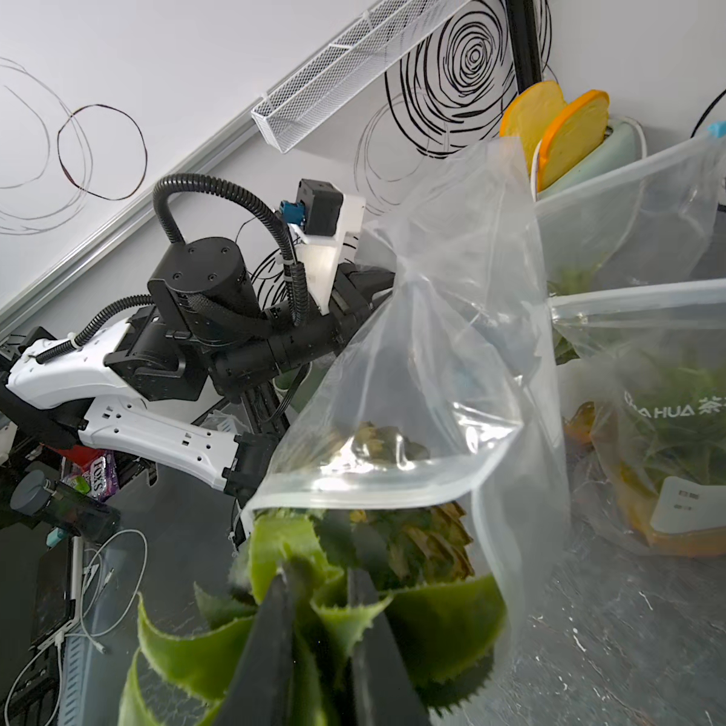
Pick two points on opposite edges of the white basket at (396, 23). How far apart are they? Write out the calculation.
Real size ≈ 8.1 cm
Opposite edges: (338, 36), (373, 79)
Size in pixels = √((373 - 338)² + (79 - 36)²) = 55 px
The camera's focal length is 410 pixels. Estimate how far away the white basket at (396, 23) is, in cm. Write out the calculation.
Depth = focal length × real size / size in pixels = 410 × 8.1 / 55 = 60.4 cm
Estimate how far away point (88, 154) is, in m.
0.58
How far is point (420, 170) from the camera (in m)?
0.79
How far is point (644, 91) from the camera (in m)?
0.61
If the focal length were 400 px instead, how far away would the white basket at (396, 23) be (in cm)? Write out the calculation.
Depth = focal length × real size / size in pixels = 400 × 8.1 / 55 = 58.9 cm
